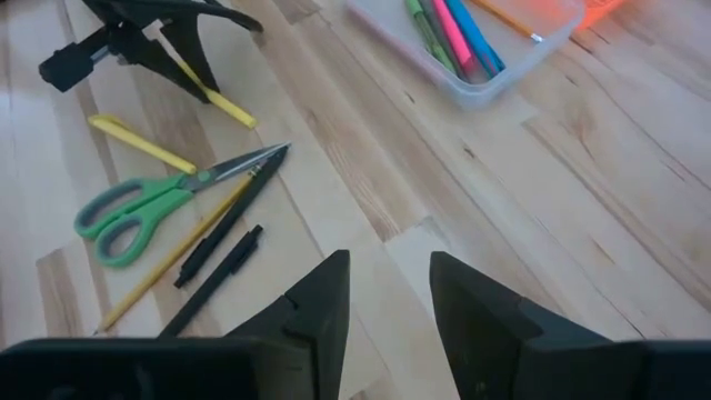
Question: Q: distance between the spot at (102,198) and the spot at (436,203)? (Unit: centimeters)
Answer: ~29.2 cm.

Question: Kindly provide the distance between the spot at (183,368) and the spot at (88,233). (Unit: centimeters)
Answer: ~34.2 cm.

Question: What's the z-distance of the spot at (88,233) from the camera? (Unit: centimeters)
Answer: ~30.5 cm.

Question: is the spot at (436,203) further away than 50 cm from cam
(yes/no)
Answer: No.

Question: If you measured straight from the spot at (221,118) to the spot at (44,309) with a ruler, what would you get? (Unit: centimeters)
Answer: ~21.6 cm.

